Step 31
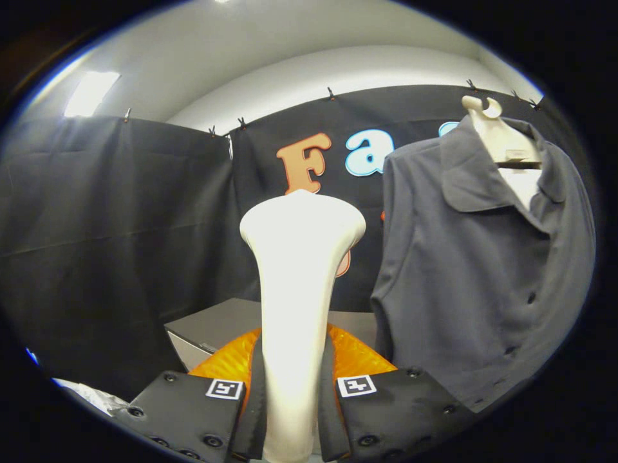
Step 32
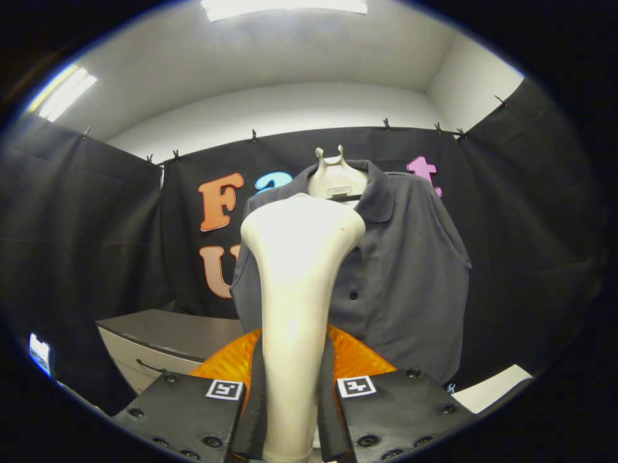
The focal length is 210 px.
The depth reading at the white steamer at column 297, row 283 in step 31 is 4.5 in.
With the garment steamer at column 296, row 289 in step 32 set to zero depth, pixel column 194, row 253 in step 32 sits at 37.2 in.
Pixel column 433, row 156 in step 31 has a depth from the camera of 8.7 in.
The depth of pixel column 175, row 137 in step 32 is 53.1 in.
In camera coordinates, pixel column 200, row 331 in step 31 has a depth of 17.5 in.
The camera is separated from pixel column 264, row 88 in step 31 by 45.8 in.
